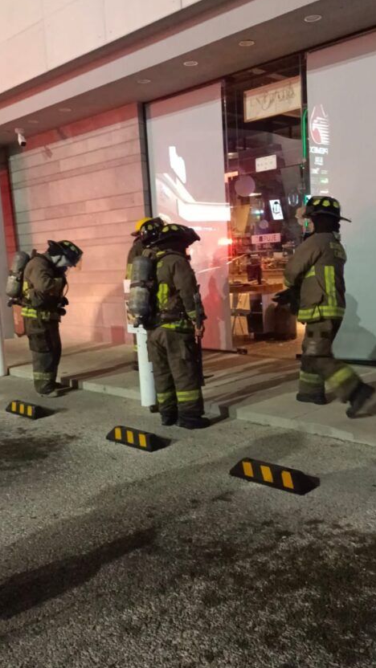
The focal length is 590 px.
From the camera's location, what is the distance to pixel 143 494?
170 inches

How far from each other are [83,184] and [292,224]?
174 inches

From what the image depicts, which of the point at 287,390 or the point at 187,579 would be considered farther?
the point at 287,390

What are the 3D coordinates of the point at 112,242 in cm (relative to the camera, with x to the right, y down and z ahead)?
(-138, -166, 1077)

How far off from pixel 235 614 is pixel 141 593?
0.52 m

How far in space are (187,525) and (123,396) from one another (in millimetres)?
3836

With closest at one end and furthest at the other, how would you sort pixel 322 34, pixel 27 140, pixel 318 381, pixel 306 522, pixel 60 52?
pixel 306 522, pixel 318 381, pixel 322 34, pixel 60 52, pixel 27 140

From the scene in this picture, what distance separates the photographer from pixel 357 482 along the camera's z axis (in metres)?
4.23

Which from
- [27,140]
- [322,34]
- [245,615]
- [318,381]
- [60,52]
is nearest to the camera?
[245,615]

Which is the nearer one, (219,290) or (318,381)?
(318,381)

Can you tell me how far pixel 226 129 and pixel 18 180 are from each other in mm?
5788

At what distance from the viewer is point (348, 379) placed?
5.54 meters

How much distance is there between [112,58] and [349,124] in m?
3.62

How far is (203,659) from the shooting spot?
2.50 metres

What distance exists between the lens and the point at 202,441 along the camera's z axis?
5.44 metres

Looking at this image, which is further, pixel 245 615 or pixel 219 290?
pixel 219 290

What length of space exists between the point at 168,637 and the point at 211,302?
7.38 metres

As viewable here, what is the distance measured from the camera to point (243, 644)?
2581mm

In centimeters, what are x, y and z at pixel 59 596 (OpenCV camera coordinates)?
(-67, 138, 307)

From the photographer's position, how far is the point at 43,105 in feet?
33.1

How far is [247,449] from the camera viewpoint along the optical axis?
16.8 feet

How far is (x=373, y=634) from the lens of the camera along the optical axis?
258 centimetres

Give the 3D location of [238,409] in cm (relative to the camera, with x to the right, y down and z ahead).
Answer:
(53, 79, 612)
